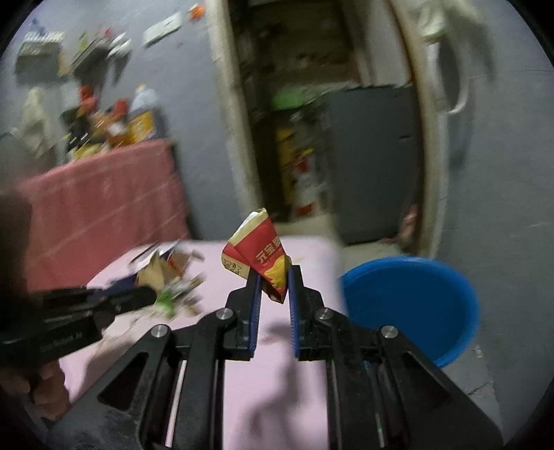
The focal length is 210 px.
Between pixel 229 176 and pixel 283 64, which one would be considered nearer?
pixel 229 176

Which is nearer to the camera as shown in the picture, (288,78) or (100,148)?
(100,148)

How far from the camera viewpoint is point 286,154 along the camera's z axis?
157.5 cm

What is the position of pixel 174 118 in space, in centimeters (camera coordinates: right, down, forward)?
(-35.6, -36.7, 65.1)

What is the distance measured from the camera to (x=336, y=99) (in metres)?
0.86

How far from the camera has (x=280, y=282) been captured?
11.3 centimetres

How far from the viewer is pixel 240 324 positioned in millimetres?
74

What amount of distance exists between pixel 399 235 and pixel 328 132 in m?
0.69

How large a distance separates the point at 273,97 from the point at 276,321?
178.9 cm

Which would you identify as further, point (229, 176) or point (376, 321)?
point (229, 176)

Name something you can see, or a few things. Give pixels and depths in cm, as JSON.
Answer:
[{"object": "red snack packet", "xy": [261, 251], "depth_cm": 11.2}, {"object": "pink checked cloth", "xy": [96, 211], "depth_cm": 36.0}, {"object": "blue basin", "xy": [409, 300], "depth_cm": 37.1}]

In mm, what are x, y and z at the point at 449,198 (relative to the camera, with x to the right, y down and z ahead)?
(676, -81, 606)

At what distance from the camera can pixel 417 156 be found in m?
0.69

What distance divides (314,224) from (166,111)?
1207 millimetres

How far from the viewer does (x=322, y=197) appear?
163.8cm

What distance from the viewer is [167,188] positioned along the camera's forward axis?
631 millimetres

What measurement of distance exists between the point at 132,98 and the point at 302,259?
2.932 ft

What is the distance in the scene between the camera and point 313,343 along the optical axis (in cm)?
6.5
